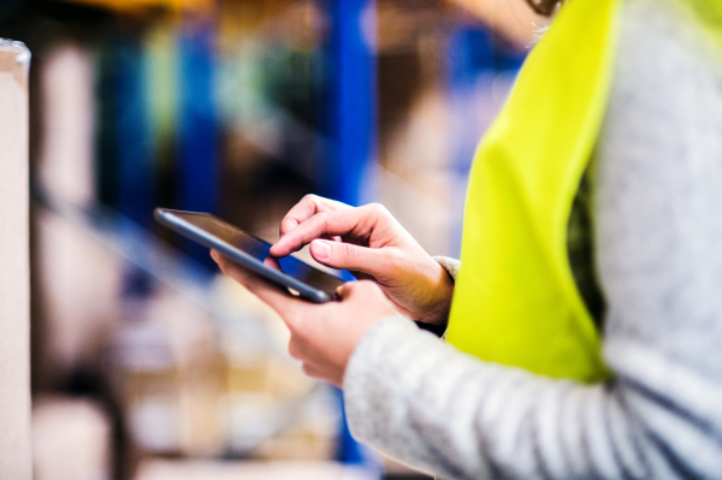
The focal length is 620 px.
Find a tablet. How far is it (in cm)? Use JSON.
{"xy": [253, 254], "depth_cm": 55.0}
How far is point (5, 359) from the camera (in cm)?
59.1
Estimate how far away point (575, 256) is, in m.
0.446
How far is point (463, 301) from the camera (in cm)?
50.1
